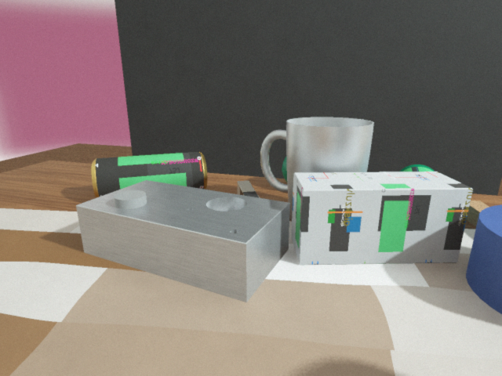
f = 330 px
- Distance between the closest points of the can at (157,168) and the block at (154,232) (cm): 6 centimeters
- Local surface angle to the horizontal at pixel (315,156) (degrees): 88 deg
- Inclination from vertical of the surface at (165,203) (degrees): 90 deg
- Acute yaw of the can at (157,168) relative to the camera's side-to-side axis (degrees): 18 deg
